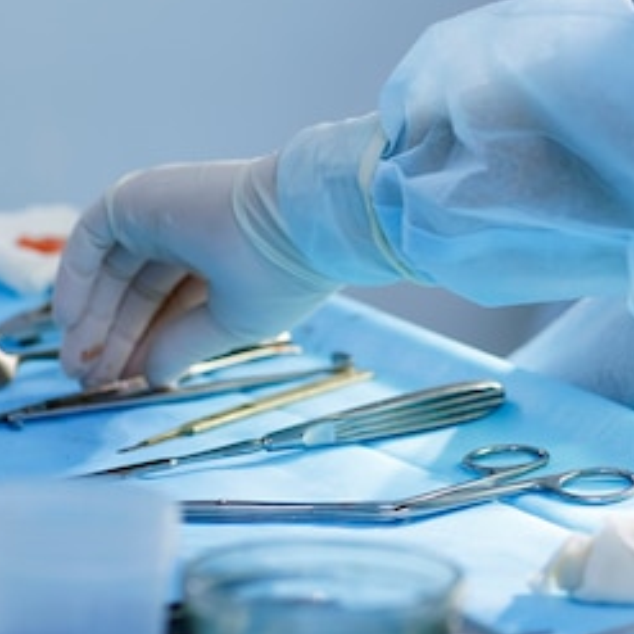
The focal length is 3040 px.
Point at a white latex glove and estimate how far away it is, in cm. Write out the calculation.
Location: (180, 273)
Opposite edges: (60, 324), (283, 224)
Size in the image = √((283 - 60)² + (324 - 224)²) = 244 px
True size ≈ 12.9 cm
Distance = focal length × true size / size in the image = 3040 × 12.9 / 244 = 160.7 cm
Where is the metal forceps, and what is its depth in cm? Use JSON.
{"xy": [476, 491], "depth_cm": 141.2}
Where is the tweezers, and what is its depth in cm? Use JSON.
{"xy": [132, 396], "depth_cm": 158.5}
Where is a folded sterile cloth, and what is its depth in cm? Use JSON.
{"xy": [630, 563], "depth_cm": 128.7}
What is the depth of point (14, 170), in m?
2.09
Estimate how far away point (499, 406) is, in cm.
156.8
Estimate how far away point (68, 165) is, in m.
2.13
